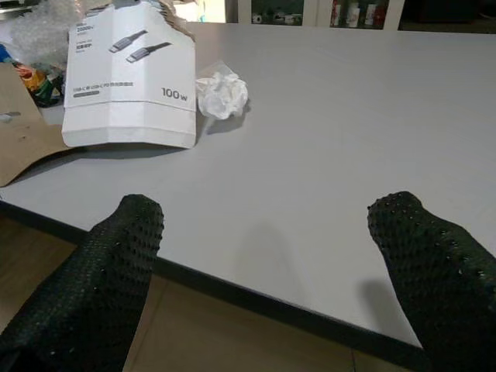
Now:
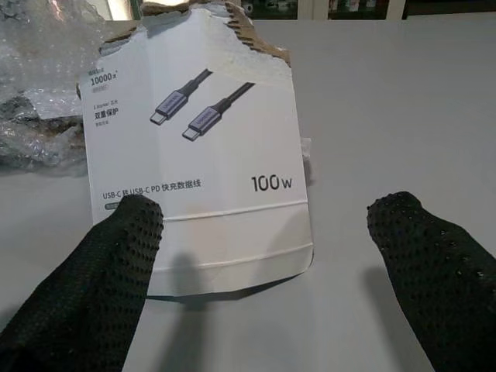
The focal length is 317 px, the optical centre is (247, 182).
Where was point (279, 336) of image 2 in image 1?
[284, 164]
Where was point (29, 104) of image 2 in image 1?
hidden
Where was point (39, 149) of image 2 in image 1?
hidden
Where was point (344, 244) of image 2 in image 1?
[325, 134]
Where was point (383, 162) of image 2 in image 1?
[357, 103]
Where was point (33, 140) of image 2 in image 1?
hidden
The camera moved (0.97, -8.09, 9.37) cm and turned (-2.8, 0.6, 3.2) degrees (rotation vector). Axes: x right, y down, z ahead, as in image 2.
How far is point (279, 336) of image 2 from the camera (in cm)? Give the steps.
Match in image 1: (284, 164)
Lens distortion: small
Corrected for the turn = (284, 164) rotated by (2.8, -0.6, -3.2) degrees = (279, 146)
Disparity in y = 146 − 336 = -190 px
Pixels from centre = 146 − 182 = -36 px
Depth = (focal length × move down − pixels from centre × move ahead) ÷ disparity = (317 × (-8.09) − (-36) × 9.37) ÷ (-190) = (-2564.53 − (-337.32)) ÷ (-190) = -2227.21 ÷ (-190) = 11.7 cm
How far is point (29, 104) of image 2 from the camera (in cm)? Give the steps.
Match in image 1: hidden, so can't triangulate
Depth ≈ 20.8 cm
